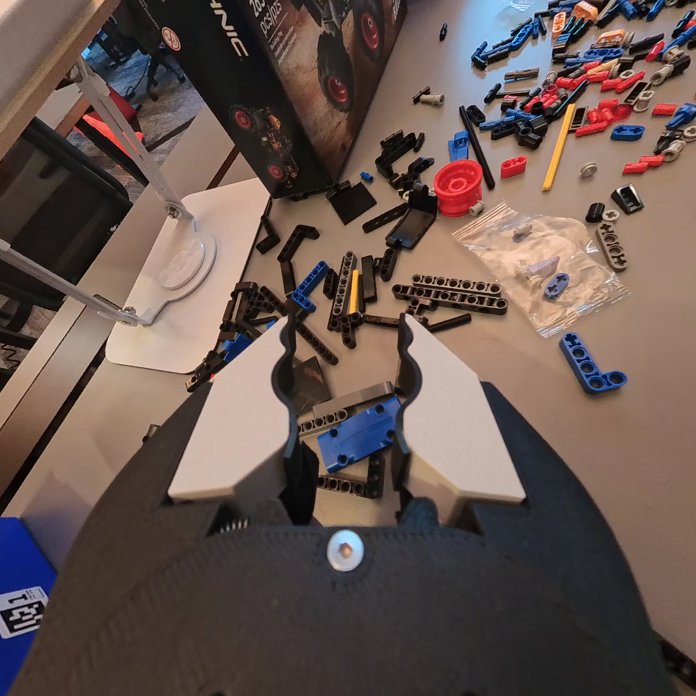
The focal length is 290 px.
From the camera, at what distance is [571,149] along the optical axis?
0.638ft

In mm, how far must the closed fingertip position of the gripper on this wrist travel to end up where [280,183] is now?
199

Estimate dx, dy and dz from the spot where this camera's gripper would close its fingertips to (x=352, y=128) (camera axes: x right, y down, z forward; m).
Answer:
(0.004, -0.192, 0.125)

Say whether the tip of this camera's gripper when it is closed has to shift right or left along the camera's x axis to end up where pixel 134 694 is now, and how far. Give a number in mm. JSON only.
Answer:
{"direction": "left", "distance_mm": 27}

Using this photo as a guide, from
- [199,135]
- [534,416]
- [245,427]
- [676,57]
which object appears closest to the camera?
[245,427]

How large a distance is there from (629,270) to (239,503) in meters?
0.211

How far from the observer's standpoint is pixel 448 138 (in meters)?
0.242

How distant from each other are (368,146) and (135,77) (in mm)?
4715

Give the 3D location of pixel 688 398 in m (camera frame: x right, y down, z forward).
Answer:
(0.151, 0.022, 0.129)

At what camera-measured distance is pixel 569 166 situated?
191 millimetres

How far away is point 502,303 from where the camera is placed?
0.567ft

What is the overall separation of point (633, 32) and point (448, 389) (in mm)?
304

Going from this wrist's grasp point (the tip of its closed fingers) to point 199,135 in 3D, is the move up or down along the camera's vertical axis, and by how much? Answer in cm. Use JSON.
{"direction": "up", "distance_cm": 31.1}

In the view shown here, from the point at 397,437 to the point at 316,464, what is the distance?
0.429 ft

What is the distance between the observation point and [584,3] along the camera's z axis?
0.225 metres

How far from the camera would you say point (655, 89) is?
7.34 inches

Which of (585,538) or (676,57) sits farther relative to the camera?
(676,57)

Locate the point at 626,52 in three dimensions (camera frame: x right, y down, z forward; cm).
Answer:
(19.5, -20.7, 20.5)

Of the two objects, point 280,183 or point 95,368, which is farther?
point 95,368

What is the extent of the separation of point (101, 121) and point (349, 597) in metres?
3.460

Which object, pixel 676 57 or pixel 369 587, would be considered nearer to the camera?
pixel 369 587

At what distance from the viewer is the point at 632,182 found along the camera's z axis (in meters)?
0.172

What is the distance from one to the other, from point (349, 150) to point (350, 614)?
339 millimetres

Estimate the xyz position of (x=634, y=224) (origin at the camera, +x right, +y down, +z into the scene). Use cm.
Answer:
(16.0, -6.9, 16.3)

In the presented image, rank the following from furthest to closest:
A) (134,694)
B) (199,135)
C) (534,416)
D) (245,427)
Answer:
(199,135)
(534,416)
(245,427)
(134,694)

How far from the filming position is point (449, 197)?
199 millimetres

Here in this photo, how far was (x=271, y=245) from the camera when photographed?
27.9 centimetres
